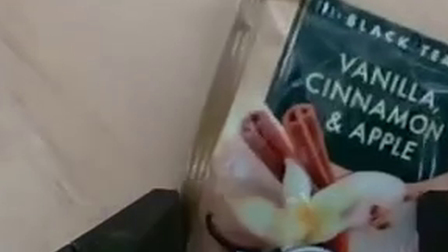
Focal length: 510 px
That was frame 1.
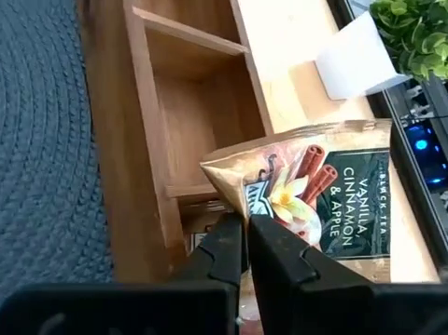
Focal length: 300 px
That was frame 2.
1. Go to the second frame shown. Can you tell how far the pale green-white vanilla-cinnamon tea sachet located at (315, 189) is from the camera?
The depth is 4.5 inches.
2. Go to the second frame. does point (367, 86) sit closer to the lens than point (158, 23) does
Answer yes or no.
no
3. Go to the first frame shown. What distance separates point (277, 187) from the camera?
Estimated at 3.9 inches.
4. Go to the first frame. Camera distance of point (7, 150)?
Close to 4.3 inches.
